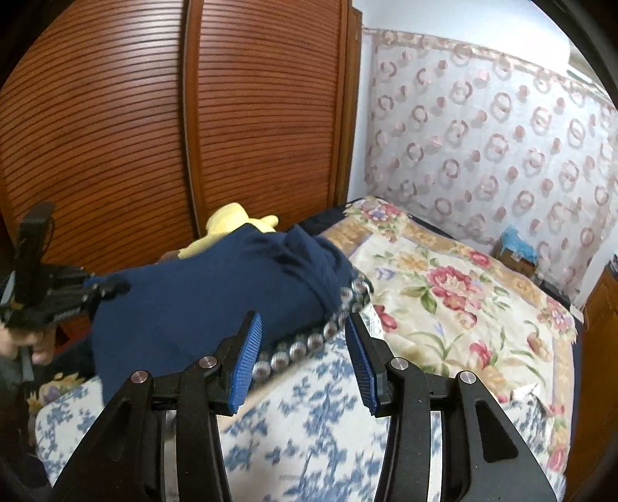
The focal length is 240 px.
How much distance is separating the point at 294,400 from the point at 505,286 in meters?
1.07

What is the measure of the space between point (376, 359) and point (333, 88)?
1.11m

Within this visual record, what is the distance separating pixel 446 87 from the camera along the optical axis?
1.16 metres

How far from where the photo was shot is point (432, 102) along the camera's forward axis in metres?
1.30

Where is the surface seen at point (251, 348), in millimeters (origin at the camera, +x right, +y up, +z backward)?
(-22, -40, -96)

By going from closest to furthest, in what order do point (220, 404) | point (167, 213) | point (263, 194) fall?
point (220, 404), point (167, 213), point (263, 194)

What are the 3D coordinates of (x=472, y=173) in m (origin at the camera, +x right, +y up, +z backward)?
(1.231, 0.589, -1.325)

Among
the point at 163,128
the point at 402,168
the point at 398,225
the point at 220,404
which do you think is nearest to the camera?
the point at 220,404

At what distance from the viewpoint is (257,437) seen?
191 millimetres

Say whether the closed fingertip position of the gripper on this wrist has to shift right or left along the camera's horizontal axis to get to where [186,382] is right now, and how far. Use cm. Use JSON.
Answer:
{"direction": "left", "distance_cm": 3.9}

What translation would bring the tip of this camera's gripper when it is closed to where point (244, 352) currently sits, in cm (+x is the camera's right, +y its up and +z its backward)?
(-2.4, -0.2, 4.3)

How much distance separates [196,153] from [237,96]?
0.757ft

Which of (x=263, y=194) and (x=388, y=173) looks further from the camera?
(x=388, y=173)

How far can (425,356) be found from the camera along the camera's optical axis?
0.54m

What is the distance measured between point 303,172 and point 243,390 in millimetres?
1003

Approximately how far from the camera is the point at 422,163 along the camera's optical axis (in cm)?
159.0

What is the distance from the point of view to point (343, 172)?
122.5 centimetres

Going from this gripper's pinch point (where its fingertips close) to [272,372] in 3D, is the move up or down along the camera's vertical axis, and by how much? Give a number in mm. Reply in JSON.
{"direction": "down", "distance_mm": 71}

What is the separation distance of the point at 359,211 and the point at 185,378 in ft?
3.90

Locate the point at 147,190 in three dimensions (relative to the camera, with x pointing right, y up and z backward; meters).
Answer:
(-0.470, 0.199, -0.598)

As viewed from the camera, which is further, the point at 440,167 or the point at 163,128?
the point at 440,167

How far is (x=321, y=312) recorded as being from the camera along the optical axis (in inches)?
8.36

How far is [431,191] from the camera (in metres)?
1.62

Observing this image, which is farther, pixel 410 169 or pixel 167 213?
pixel 410 169

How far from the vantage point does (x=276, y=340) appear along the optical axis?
0.21m

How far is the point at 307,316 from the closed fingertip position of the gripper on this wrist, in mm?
81

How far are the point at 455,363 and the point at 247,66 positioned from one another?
1.10 m
